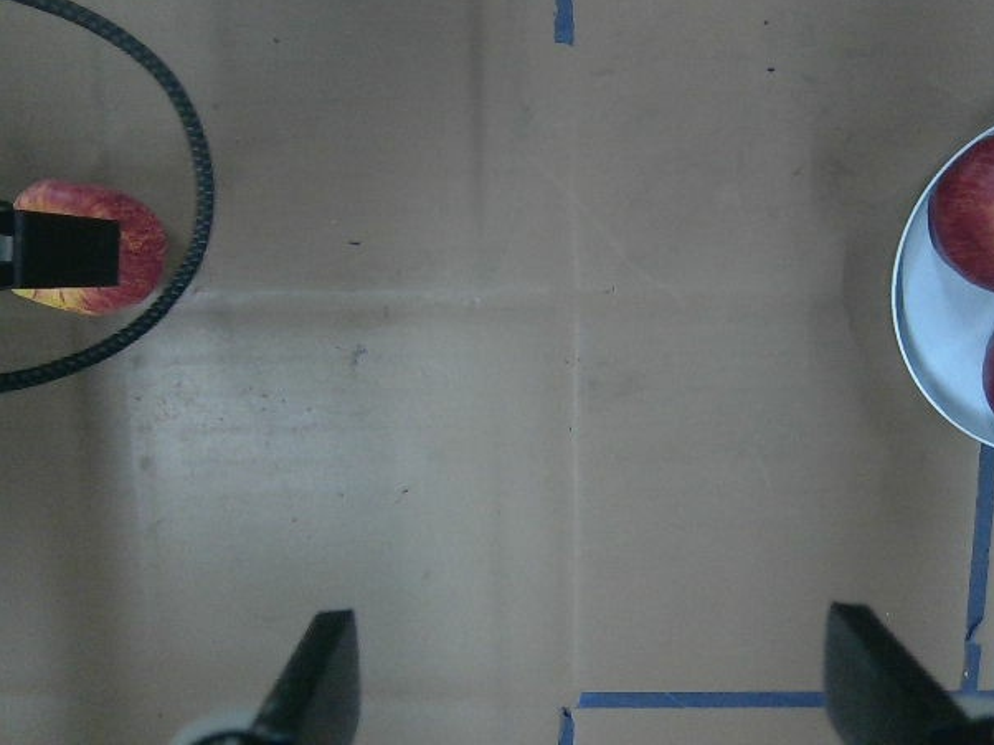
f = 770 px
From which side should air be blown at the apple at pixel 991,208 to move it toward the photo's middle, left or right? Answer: Right
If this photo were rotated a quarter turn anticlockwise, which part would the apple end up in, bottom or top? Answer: Top
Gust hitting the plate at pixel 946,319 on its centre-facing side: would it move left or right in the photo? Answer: Right
